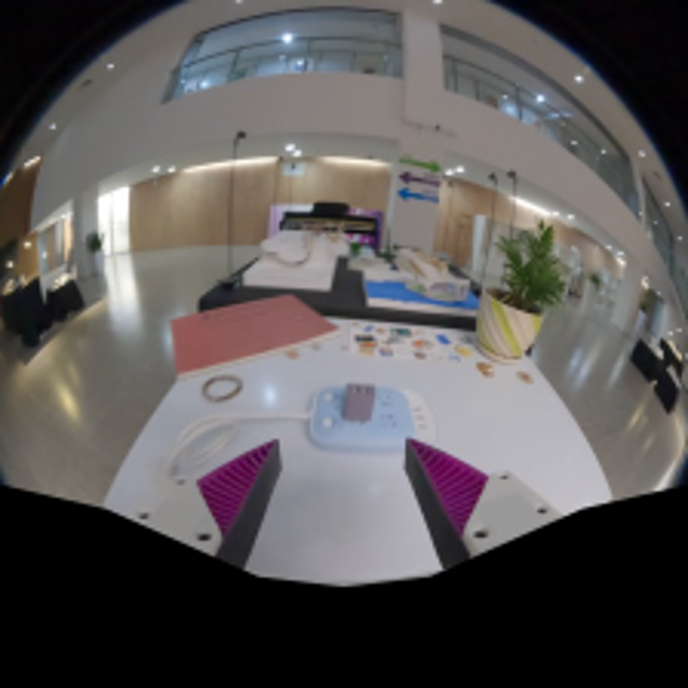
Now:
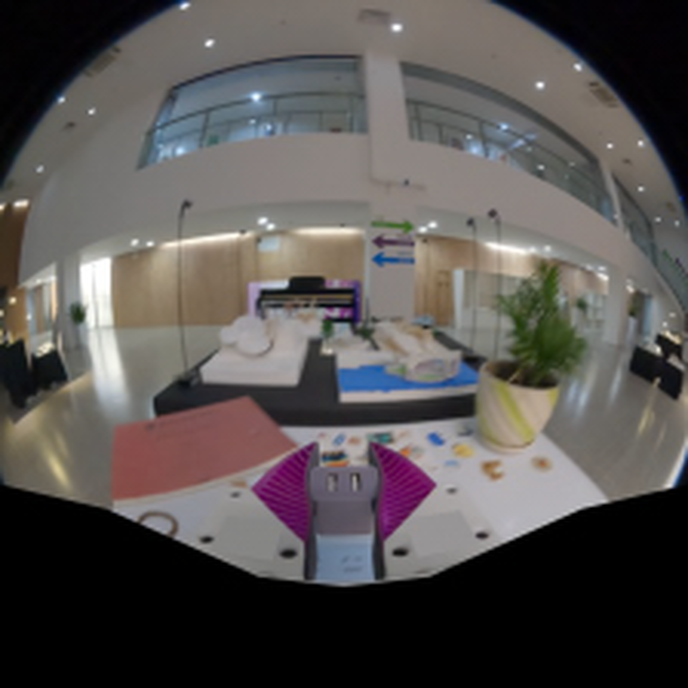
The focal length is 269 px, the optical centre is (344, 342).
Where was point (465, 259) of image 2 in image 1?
[487, 208]
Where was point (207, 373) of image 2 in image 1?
[249, 277]
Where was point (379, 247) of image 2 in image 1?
[405, 182]
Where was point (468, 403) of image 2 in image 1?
[471, 323]
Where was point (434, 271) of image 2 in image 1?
[456, 214]
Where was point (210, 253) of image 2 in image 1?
[233, 176]
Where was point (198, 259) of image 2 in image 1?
[220, 182]
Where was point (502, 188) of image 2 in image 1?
[532, 151]
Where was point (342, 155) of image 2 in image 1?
[376, 94]
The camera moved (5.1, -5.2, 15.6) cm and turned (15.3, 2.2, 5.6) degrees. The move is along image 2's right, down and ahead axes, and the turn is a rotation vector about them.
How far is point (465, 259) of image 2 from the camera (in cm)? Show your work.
Same point in image 1: (487, 208)
Lens distortion: too large to triangulate
Depth by eye ≈ 542.1 cm
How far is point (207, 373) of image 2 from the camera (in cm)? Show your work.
Same point in image 1: (249, 277)
Lens distortion: too large to triangulate
Depth by eye ≈ 82.1 cm
